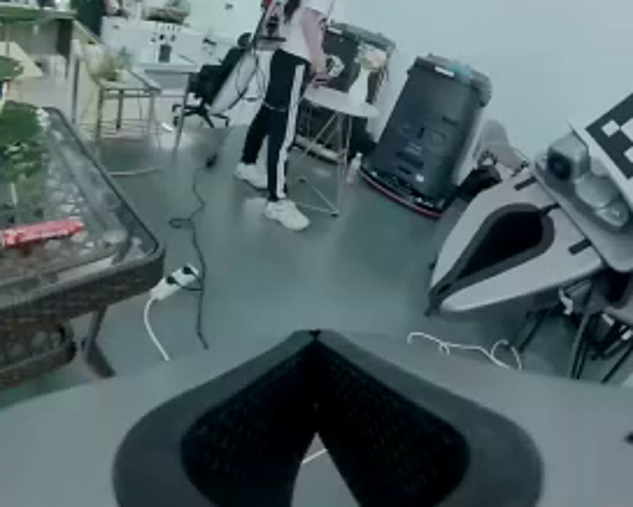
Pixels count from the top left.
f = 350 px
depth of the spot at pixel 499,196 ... 0.24 m
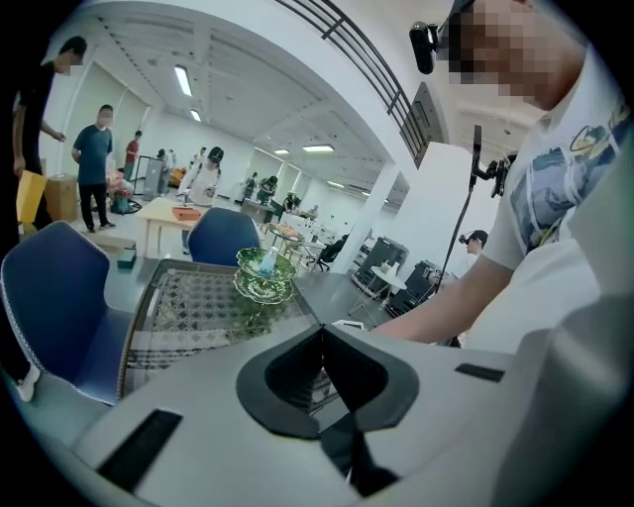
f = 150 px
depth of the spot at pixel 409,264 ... 2.81 m
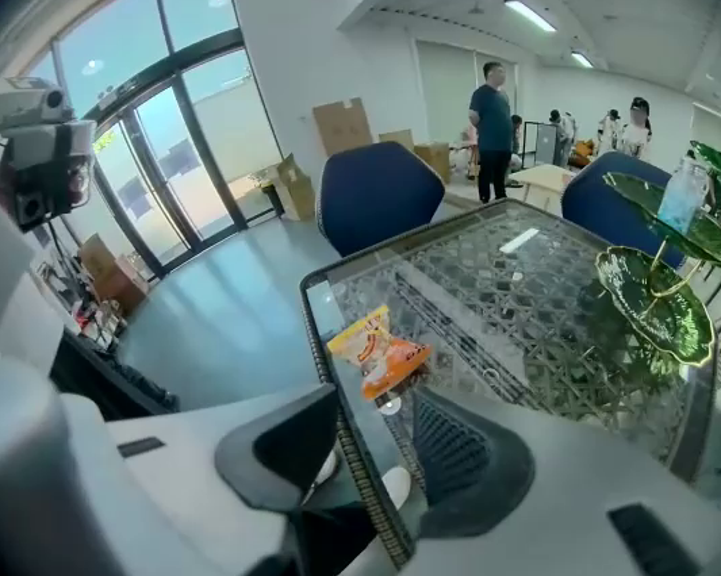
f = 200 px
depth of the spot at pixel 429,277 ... 0.34 m
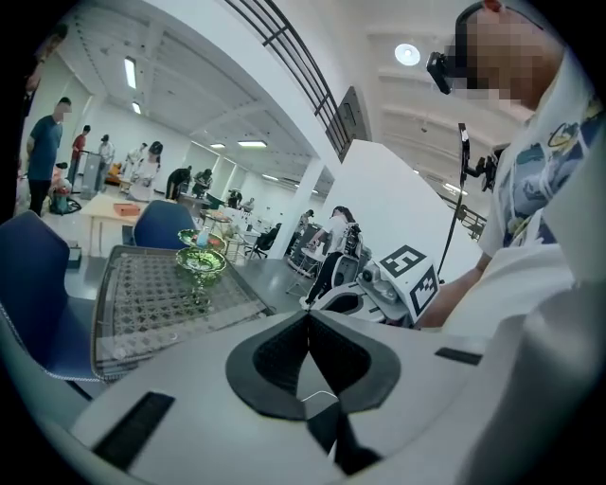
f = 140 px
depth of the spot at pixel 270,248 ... 3.33 m
